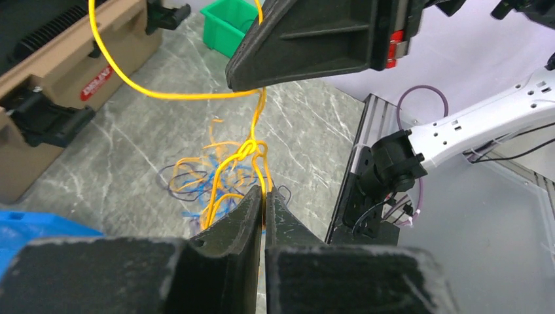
If the image were rotated a full 360 degrees, which side would the tan case at pixel (60,69) be on, right or left?
left
If you counted objects on each side of the photo's vertical midline, which side's count, left or right, would include the tan case at pixel (60,69)?
left
